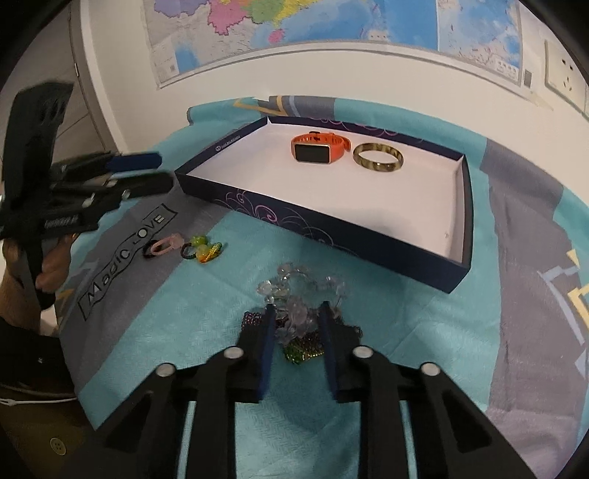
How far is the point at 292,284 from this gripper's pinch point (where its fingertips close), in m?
0.030

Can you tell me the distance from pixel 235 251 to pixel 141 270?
99 millimetres

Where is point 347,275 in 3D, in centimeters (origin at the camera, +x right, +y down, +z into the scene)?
(3.6, 1.4, 15.2)

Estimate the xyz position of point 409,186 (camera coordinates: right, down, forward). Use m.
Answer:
(0.118, -0.071, 0.206)

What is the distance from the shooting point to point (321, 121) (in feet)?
0.909

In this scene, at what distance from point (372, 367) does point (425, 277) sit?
0.308 ft

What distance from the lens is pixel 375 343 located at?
120 mm

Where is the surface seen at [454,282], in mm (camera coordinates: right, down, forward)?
(103, 18, 120)

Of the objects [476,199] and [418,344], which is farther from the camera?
[476,199]

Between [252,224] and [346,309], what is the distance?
11.1 cm

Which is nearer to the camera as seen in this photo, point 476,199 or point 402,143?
point 476,199

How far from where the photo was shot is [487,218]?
168 mm

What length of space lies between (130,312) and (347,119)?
395 millimetres

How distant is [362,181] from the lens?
21.7 cm

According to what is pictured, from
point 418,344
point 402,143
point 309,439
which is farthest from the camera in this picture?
point 402,143

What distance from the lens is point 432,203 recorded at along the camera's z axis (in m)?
0.188

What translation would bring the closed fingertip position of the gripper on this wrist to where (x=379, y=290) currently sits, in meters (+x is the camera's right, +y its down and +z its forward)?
(0.055, -0.013, 0.013)

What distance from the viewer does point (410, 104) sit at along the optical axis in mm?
260

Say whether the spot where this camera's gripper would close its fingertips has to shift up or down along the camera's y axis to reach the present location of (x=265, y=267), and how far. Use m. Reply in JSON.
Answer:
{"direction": "up", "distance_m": 0.027}

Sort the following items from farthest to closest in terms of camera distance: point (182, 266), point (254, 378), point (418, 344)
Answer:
point (182, 266)
point (418, 344)
point (254, 378)

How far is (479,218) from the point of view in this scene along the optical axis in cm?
17.0

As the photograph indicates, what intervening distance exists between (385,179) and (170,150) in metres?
0.402

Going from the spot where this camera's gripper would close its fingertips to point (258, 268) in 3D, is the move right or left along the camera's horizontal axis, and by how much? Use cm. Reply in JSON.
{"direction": "left", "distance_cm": 2.9}

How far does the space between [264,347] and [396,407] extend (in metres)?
0.053

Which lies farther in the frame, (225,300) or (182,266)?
(182,266)

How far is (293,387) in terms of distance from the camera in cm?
11.0

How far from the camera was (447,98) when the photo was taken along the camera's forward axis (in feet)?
0.705
